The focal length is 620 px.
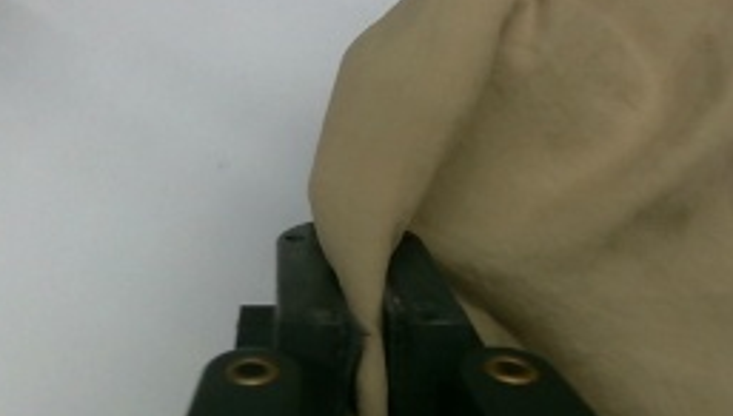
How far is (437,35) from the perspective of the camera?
10.7cm

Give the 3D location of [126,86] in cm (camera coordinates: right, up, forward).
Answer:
(-7.7, 3.9, 19.2)

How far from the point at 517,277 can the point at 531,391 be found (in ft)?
0.166

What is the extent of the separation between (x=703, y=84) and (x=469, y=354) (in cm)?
9.2

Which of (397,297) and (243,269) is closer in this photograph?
(397,297)

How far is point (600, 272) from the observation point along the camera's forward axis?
0.124m

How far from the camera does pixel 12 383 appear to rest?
0.476 feet

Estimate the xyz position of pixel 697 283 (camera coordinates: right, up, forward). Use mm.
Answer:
(64, -15, 129)

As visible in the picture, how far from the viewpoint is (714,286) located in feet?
0.425

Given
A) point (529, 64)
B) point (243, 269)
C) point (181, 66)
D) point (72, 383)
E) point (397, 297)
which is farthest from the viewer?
point (181, 66)

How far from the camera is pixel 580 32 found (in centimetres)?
12.9

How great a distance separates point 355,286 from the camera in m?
0.089

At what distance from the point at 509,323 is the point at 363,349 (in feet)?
0.171

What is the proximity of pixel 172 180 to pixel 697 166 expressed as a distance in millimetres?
130

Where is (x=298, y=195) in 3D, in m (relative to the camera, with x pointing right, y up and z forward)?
(-0.020, 0.004, 0.181)

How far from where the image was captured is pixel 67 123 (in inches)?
7.19

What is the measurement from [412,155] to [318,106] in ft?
0.338

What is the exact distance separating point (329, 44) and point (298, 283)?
0.137 metres

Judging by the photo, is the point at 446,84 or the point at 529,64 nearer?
the point at 446,84

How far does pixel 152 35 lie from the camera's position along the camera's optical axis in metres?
0.203

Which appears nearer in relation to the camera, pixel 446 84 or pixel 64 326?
pixel 446 84

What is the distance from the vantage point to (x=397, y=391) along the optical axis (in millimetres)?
81

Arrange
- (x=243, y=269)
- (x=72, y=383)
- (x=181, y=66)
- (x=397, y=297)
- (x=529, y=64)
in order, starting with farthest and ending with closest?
(x=181, y=66)
(x=243, y=269)
(x=72, y=383)
(x=529, y=64)
(x=397, y=297)
